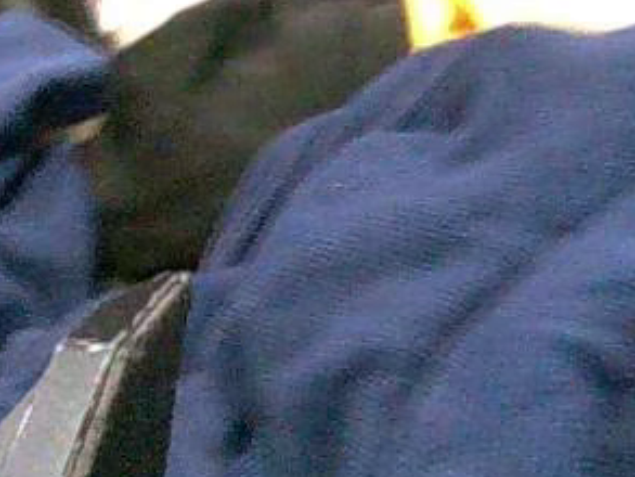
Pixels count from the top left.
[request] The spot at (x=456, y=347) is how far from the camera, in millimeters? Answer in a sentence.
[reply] The distance from the camera to the spot at (x=456, y=347) is 132 mm.
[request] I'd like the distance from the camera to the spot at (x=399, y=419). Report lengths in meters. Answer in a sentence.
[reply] From the lens, the spot at (x=399, y=419) is about 0.133 m away.
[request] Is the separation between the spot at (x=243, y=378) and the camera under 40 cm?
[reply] yes
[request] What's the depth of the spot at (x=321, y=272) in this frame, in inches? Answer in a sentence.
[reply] From the lens, the spot at (x=321, y=272) is about 6.1 in away.
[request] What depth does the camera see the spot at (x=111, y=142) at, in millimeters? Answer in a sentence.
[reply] In this image, the depth of the spot at (x=111, y=142) is roughly 219 mm.
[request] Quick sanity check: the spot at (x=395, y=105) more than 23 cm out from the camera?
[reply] no
